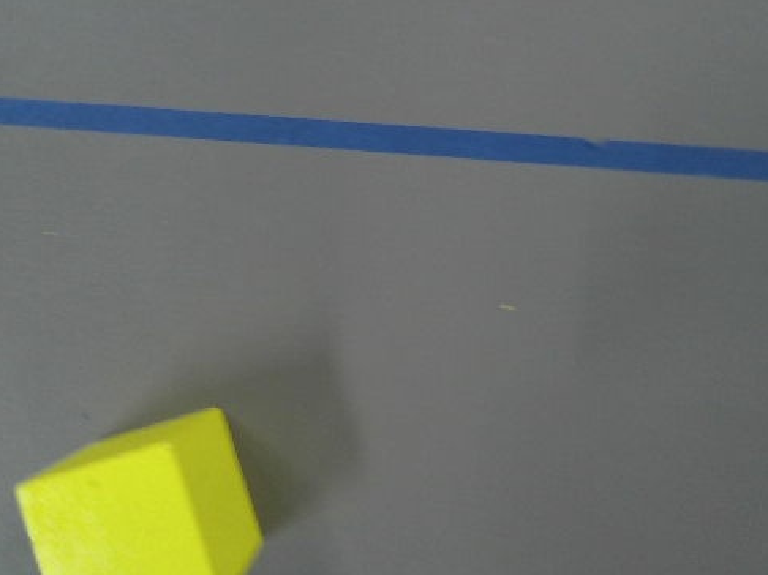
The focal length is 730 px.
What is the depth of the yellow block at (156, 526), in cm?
22.3
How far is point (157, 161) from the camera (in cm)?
26.4
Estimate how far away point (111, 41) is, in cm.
26.5
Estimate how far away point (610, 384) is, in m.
0.25
